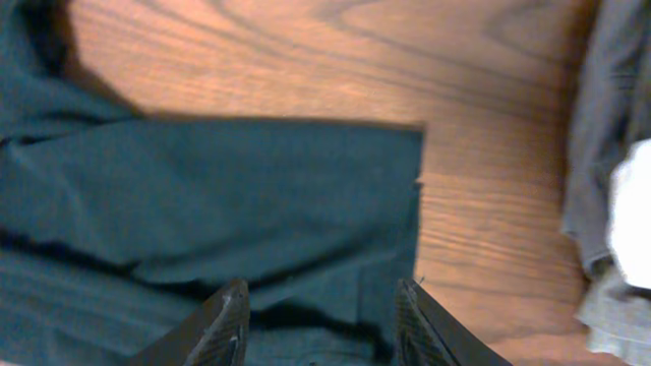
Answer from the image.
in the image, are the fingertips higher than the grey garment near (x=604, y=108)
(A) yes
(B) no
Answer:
(B)
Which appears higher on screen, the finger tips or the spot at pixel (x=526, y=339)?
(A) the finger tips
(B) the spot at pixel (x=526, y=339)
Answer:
(A)
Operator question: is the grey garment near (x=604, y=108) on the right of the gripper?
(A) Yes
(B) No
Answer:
(A)
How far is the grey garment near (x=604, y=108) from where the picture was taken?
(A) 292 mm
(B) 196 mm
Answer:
(B)
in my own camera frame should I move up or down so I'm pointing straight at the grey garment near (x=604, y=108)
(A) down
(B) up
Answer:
(B)
